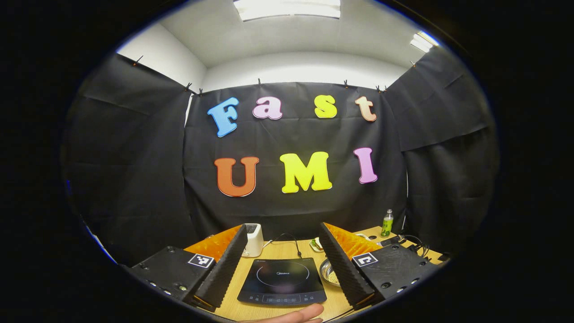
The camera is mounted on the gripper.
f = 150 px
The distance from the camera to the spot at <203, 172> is 35.0 in.
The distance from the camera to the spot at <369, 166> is 36.6 in.
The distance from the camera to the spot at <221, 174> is 35.6 in.
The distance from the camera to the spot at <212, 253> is 3.0 in.
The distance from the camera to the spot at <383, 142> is 38.9 in.
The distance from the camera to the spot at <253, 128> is 39.9 in.
